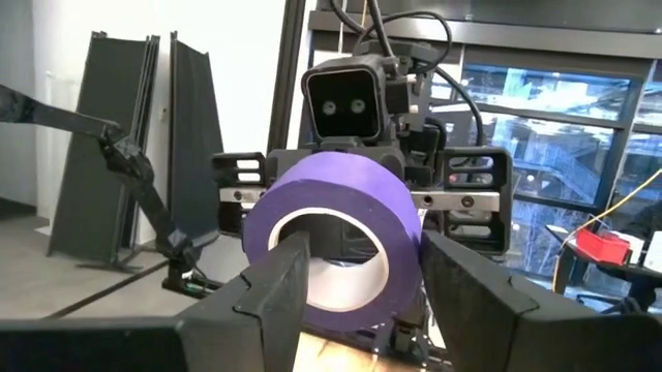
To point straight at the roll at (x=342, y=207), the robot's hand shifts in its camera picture up.
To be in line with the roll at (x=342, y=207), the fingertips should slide 1 centimetre left.
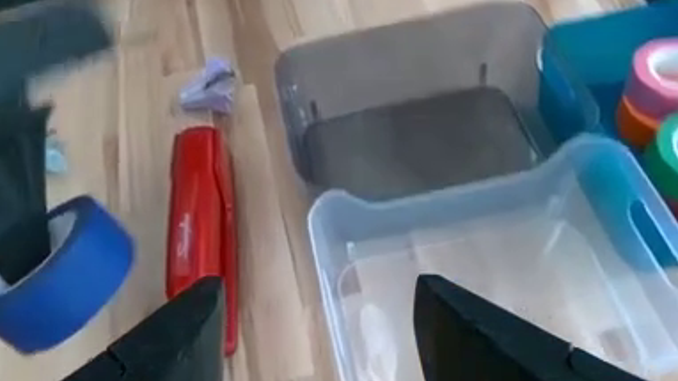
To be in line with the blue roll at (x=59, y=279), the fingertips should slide 9 centimetres left.
